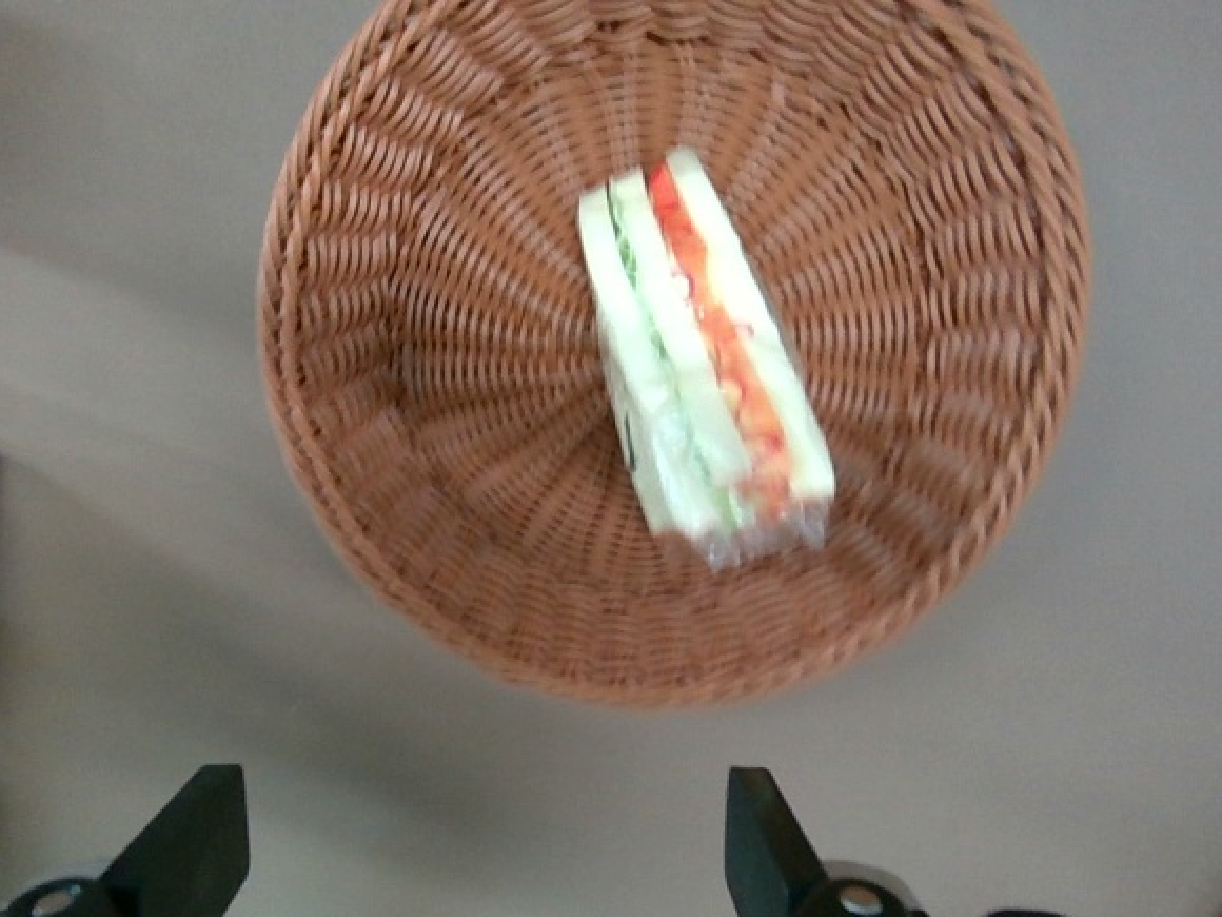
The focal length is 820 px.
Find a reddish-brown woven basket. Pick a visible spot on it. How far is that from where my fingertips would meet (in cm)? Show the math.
Where the fingertips would meet: at (492, 779), depth ≈ 16.3 cm
Reddish-brown woven basket: at (403, 422), depth ≈ 35.2 cm
Forward = object depth - fingertip depth = 35.2 - 16.3 = 18.9 cm
Right of the fingertips ≈ -5.2 cm
Down from the fingertips ≈ -9.3 cm
Distance = √(forward² + right² + down²) = √(18.9² + (-5.2)² + (-9.3)²) = 21.7 cm
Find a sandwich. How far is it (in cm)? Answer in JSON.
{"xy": [706, 359], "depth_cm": 25.1}
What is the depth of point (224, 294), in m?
0.36
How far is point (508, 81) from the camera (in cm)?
30.3
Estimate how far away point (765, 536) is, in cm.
23.6
